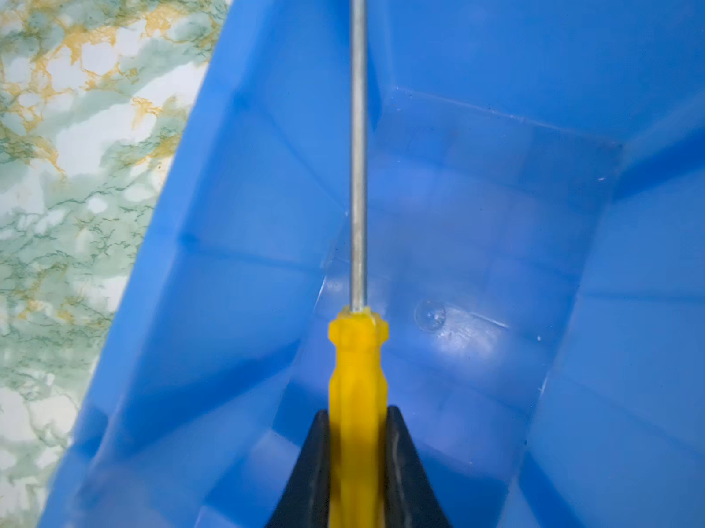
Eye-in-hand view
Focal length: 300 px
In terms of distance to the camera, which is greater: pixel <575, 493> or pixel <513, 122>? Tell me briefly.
pixel <513, 122>

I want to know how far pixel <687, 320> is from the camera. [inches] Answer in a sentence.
The camera is 3.7 in from pixel <687, 320>.

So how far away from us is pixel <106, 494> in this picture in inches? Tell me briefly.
2.9 in or so.

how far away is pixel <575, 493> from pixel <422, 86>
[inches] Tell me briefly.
~7.5 in

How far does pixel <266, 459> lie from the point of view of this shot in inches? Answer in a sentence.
It's about 6.1 in away.

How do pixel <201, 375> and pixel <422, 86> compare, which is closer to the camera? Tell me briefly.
Closer: pixel <201, 375>

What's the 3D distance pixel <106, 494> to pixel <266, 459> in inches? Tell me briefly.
Around 3.6 in, point to point.

